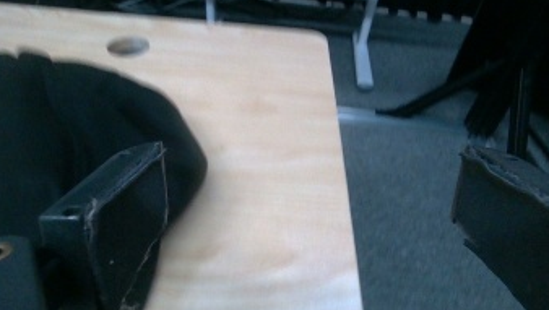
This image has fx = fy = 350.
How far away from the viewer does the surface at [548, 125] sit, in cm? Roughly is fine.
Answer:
About 124 centimeters from the camera.
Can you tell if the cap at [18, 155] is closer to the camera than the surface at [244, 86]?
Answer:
yes
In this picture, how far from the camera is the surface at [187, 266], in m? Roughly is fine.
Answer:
I'd estimate 0.23 meters.
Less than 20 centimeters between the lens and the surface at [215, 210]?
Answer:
no
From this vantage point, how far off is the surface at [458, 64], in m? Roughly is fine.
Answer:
The depth is 1.38 meters.
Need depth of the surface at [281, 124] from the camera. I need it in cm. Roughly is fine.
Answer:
Somewhere near 35 centimeters.
